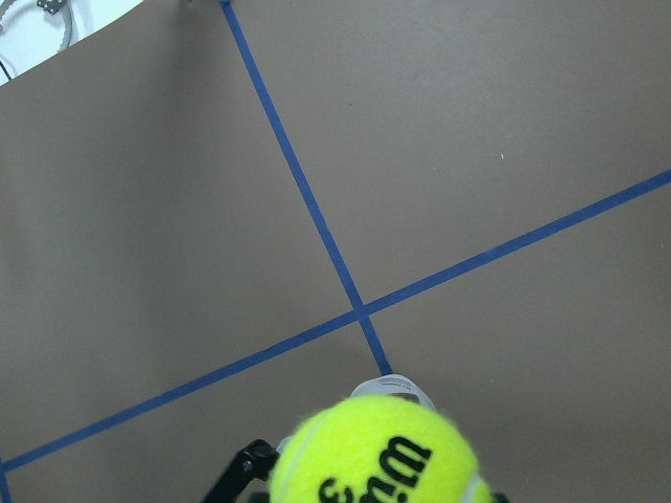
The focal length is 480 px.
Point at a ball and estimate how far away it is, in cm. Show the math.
Pixel: (369, 450)
Edge pixels: (284, 449), (471, 449)
Apparent span = 471 - 284 = 187 px
True span ~ 5.5 cm
Depth = focal length * true span / apparent span = 480 * 5.5 / 187 = 14.1 cm
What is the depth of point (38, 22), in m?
0.691
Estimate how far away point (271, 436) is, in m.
0.439
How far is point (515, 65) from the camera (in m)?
0.441
